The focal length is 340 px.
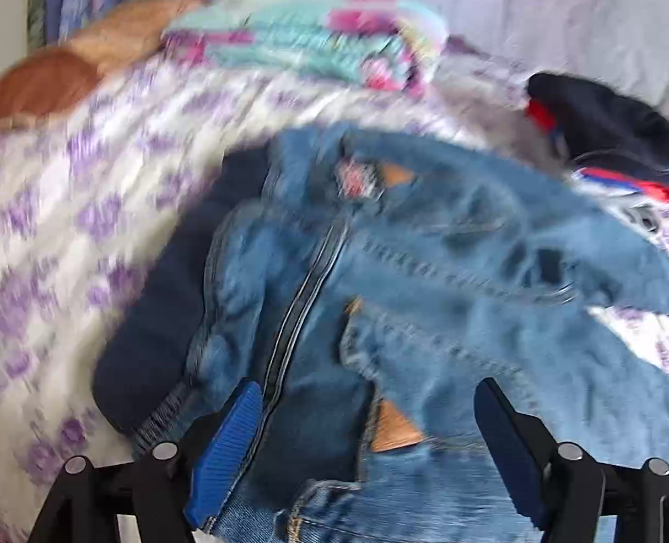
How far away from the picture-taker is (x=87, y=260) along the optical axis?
18.1cm

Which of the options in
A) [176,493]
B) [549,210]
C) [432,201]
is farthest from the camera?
[549,210]

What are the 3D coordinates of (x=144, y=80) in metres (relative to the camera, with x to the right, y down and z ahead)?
(-0.273, -0.272, 0.368)

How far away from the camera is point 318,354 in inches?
5.42

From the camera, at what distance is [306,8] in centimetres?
38.6

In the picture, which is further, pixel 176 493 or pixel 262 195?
pixel 262 195

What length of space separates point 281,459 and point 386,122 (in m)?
0.339

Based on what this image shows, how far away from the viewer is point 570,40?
20.24 inches

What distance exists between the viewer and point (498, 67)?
2.038 feet

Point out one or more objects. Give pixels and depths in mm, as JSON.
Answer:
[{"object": "folded blanket", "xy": [309, 34], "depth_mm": 399}]

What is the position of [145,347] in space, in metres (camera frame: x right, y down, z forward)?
(-0.086, 0.032, 0.133)

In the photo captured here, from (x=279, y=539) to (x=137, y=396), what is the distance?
0.268ft

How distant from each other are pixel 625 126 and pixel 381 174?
1.251 feet

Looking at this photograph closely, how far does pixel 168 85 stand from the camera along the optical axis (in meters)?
0.365

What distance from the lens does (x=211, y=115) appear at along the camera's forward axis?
31.8 cm

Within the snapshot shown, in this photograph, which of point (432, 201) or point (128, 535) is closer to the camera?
point (128, 535)

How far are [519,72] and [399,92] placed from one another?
1.448ft

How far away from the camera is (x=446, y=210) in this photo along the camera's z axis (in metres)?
0.217
